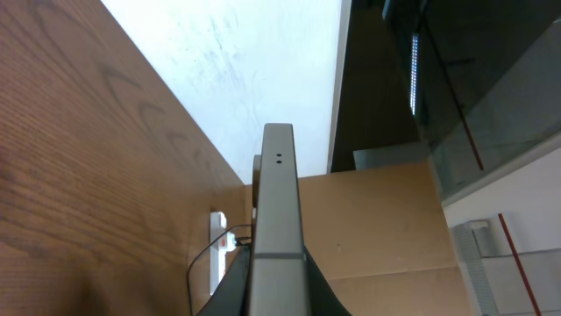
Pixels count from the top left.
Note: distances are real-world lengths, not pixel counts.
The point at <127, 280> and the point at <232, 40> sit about 16.5 inches from each other.
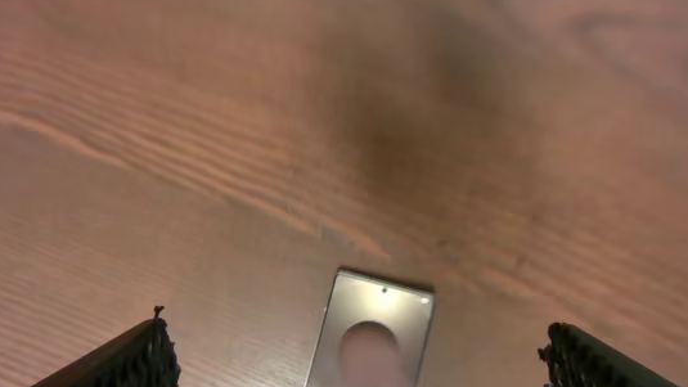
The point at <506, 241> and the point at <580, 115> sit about 5.0 inches from each other.
